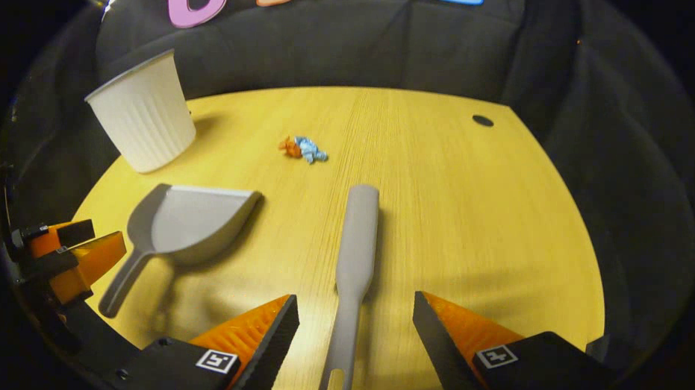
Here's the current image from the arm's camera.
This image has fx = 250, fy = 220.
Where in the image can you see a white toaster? Not in frame
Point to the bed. Not found
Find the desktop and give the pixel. x=473, y=203
